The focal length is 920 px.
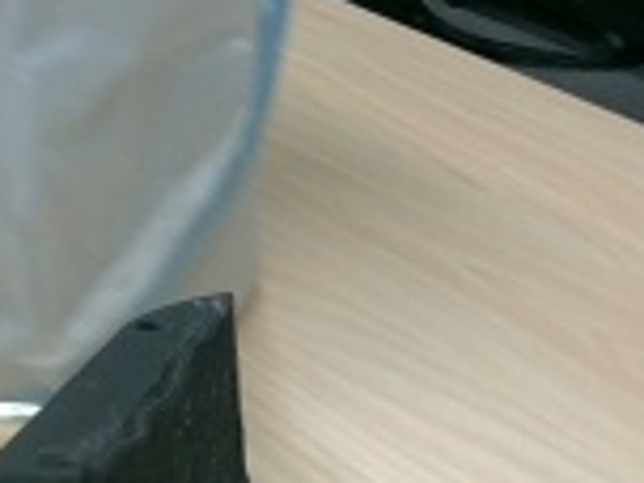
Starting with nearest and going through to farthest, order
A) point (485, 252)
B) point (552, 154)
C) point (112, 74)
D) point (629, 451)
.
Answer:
point (112, 74) → point (629, 451) → point (485, 252) → point (552, 154)

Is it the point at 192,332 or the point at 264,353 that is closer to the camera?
the point at 192,332

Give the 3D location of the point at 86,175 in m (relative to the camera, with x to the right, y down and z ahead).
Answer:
(-0.067, -0.019, 0.283)

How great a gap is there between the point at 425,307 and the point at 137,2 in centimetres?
20.6

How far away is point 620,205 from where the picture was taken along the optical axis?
18.62 inches

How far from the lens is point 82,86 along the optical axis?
26.9cm

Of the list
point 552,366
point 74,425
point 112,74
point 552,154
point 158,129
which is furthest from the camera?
point 552,154

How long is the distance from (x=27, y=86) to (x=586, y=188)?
314 millimetres

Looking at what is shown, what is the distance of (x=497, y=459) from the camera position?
35.1cm

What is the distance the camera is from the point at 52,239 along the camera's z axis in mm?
286

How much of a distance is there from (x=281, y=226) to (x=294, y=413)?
0.124 metres

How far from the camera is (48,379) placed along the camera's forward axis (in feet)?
1.028

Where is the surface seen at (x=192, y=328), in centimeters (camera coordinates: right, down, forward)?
(-1.2, 0.8, 9.0)

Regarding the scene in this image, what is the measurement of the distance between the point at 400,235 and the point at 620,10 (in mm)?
1481

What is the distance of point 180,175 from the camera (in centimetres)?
31.3

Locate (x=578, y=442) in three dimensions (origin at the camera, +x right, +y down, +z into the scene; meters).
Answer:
(0.102, 0.080, 0.354)

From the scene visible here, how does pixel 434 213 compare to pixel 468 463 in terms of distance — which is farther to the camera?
pixel 434 213

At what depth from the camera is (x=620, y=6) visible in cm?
175.8

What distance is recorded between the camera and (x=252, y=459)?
1.188 feet

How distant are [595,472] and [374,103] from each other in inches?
11.39

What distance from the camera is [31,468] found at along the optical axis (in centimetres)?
6.8

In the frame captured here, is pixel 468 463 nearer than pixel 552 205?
Yes

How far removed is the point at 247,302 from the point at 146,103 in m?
0.163
